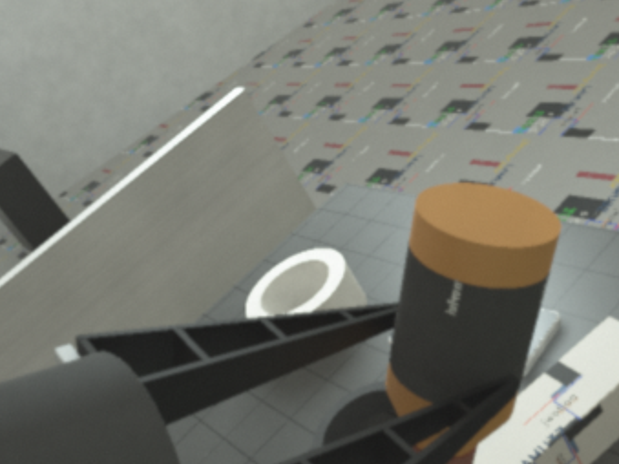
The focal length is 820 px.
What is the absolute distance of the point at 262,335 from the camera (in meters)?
0.296

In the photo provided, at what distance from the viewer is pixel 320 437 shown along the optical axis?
2.072ft

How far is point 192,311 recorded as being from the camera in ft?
3.531

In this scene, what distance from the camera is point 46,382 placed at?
209 millimetres

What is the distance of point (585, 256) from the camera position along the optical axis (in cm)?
68.4

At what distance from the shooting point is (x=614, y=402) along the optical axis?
1.700 ft

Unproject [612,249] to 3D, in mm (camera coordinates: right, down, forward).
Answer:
(249, 14, 675)

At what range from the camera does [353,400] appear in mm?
648

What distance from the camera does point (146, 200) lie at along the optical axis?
3.336ft

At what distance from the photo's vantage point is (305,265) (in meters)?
0.810
